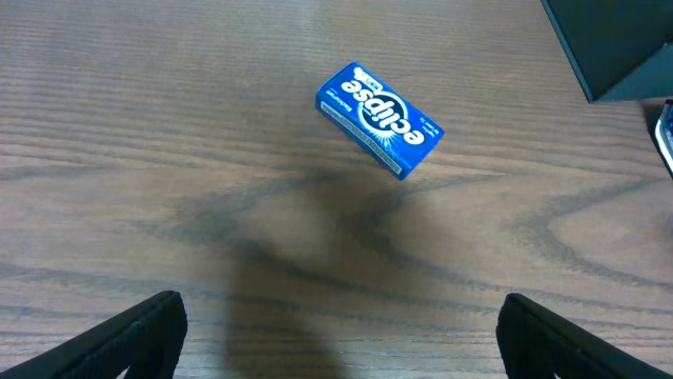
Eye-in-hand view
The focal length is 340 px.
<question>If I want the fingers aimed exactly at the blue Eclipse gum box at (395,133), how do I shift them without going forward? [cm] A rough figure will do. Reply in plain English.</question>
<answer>3 centimeters right and 1 centimeter up.</answer>
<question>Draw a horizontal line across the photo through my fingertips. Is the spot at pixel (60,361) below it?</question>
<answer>Yes.</answer>
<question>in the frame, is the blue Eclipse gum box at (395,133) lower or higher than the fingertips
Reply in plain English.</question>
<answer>The blue Eclipse gum box at (395,133) is higher in the frame.</answer>
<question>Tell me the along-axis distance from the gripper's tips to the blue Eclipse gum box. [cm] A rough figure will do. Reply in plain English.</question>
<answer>I'd say 13 centimeters.</answer>
